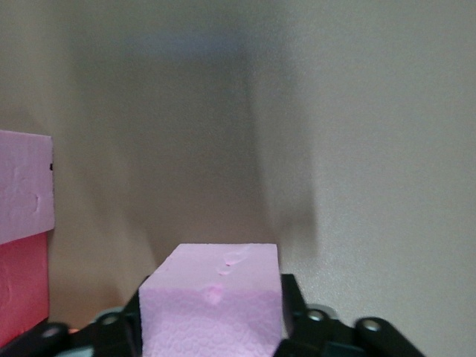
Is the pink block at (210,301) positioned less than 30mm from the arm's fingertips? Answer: no
